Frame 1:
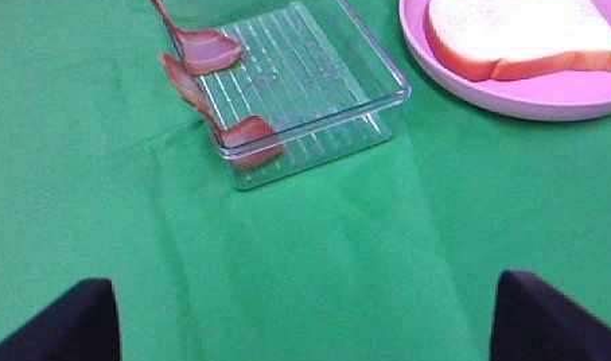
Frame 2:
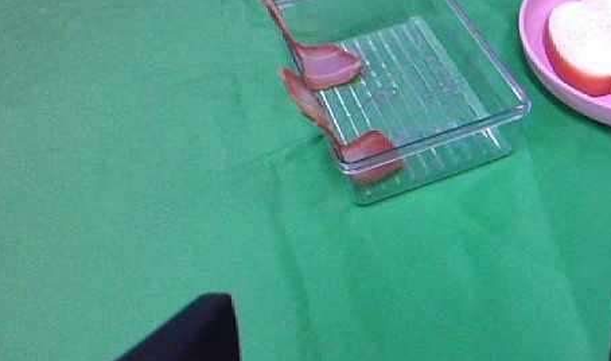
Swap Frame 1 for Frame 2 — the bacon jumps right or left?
right

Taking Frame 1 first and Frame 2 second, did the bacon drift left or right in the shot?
right

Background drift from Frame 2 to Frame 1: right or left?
left

